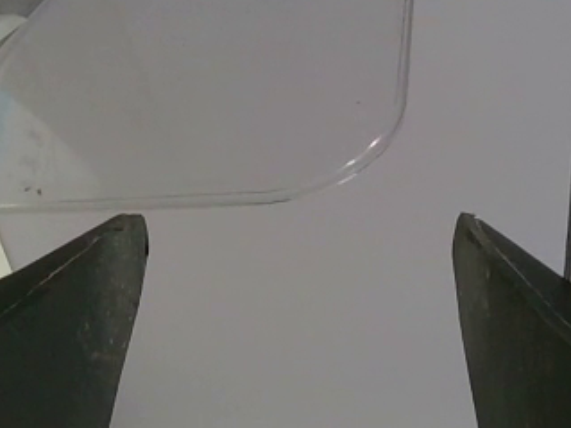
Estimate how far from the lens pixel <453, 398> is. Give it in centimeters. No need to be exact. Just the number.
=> 58
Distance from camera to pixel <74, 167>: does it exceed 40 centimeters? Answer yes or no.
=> no
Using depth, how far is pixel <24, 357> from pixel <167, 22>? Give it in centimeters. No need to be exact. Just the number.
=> 20
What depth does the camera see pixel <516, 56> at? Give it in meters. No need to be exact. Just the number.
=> 0.41
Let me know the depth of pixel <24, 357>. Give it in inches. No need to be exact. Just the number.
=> 4
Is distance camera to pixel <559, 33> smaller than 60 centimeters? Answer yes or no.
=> yes
